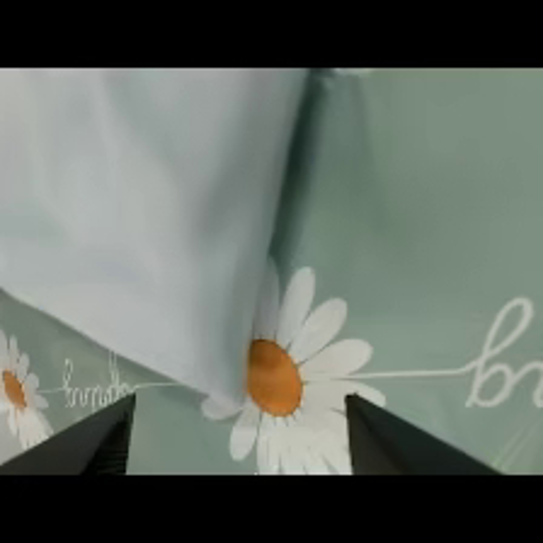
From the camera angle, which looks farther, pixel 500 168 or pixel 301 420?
pixel 301 420

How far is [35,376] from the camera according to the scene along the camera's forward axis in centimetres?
46.8

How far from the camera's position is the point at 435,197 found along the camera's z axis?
20.1 cm

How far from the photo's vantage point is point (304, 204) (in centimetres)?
24.3

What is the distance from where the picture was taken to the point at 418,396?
0.725ft

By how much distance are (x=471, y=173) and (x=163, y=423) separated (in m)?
0.240

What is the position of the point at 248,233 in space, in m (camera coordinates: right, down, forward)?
(0.006, -0.032, 0.258)

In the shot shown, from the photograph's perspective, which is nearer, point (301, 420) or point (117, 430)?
point (117, 430)

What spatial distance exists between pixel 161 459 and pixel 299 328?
163 mm

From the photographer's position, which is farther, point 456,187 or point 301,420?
point 301,420

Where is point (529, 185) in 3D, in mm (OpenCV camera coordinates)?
(94, -37, 178)

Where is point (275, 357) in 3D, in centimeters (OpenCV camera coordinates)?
(1.9, 2.8, 27.4)

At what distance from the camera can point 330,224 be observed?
0.773ft

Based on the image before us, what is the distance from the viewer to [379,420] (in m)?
0.168

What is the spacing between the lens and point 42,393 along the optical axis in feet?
1.528

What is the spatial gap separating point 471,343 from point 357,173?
0.078 m

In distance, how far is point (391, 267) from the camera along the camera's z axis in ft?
0.718

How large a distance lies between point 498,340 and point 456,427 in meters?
0.040

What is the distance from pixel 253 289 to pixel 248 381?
0.052 m

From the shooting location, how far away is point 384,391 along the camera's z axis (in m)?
0.232

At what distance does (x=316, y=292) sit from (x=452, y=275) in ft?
0.208
